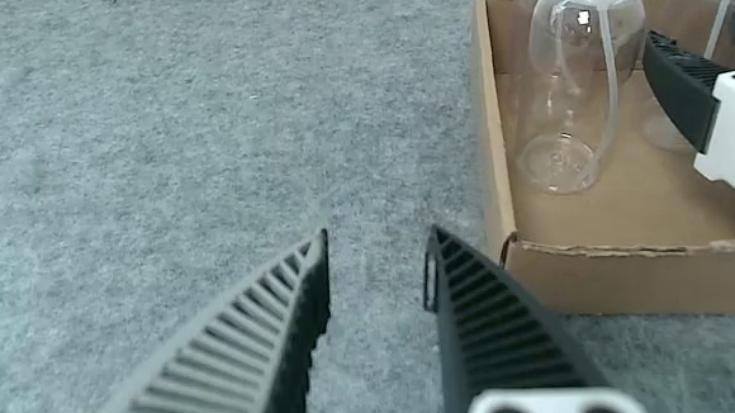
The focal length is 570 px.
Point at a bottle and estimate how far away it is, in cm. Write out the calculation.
Position in the image: (587, 28)
Endpoints: (537, 5), (644, 35)
Apparent span = √((644 - 537)² + (35 - 5)²) = 111 px
Physical span ≈ 4.5 cm
Distance from the camera = focal length × physical span / apparent span = 570 × 4.5 / 111 = 23.1 cm
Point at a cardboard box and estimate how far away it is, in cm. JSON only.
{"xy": [668, 223], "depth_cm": 26.1}
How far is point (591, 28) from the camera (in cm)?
22.4
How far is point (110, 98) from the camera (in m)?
0.364
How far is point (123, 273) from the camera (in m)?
0.265
